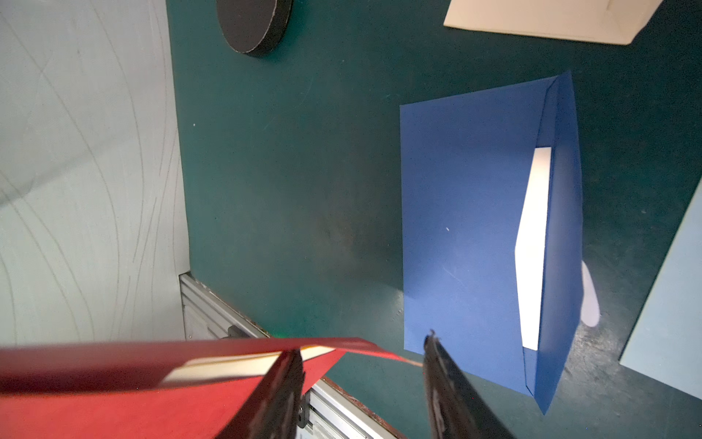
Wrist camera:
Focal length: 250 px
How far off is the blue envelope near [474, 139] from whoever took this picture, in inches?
around 7.3 in
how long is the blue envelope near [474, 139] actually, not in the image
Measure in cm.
around 21.6 cm
